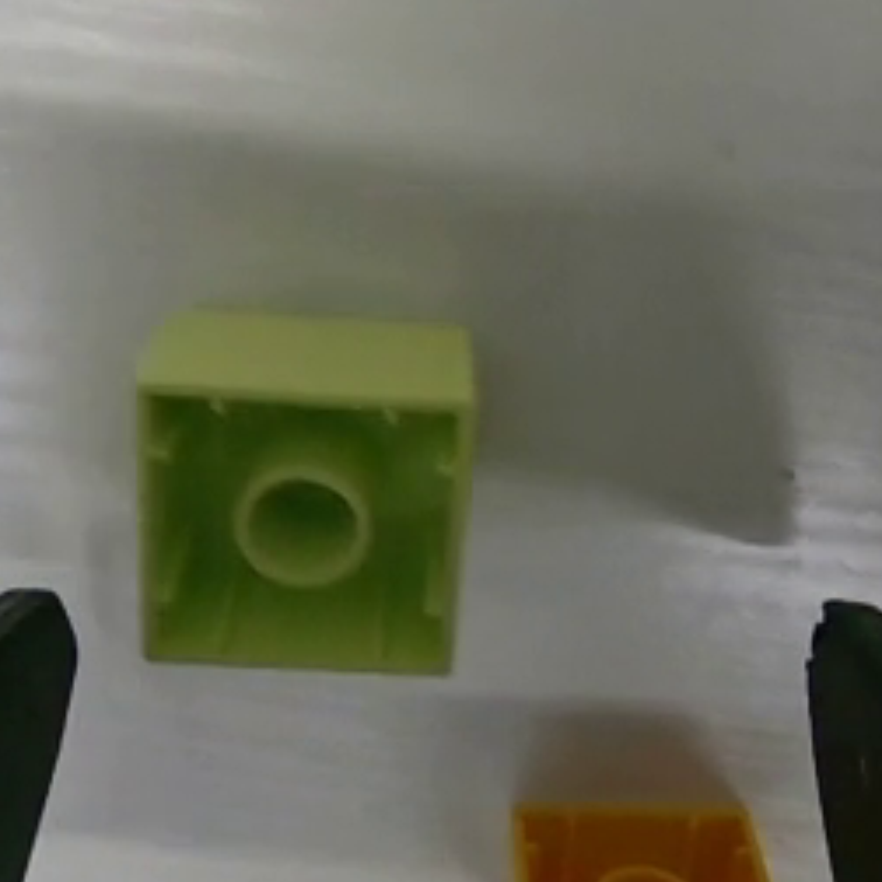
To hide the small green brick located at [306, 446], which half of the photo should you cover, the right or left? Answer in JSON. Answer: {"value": "left"}
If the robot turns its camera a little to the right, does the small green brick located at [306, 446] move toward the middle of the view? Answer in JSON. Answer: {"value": "no"}
